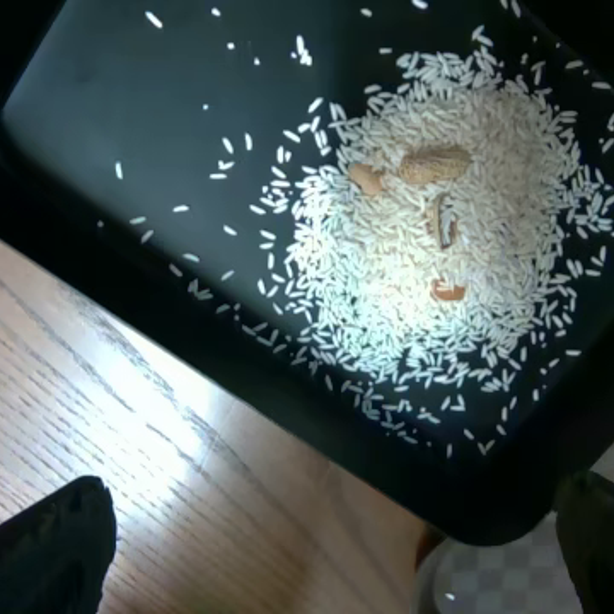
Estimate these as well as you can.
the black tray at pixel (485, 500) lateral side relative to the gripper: right
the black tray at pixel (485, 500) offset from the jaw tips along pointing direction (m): 0.110
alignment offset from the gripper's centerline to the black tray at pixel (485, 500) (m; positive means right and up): 0.068, -0.110
